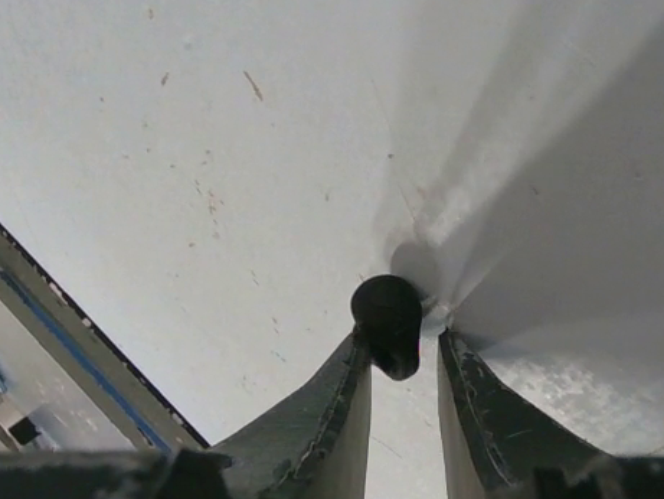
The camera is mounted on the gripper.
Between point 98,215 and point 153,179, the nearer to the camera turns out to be point 153,179.
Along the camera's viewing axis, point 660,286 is 9.9 centimetres out.
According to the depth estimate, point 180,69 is 16.7 centimetres from the camera.
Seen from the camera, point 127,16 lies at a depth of 17.0 centimetres.
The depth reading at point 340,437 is 8.5 centimetres.
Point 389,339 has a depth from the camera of 14.0 centimetres.
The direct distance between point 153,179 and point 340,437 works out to 14.8 centimetres.
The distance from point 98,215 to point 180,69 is 11.7 centimetres.
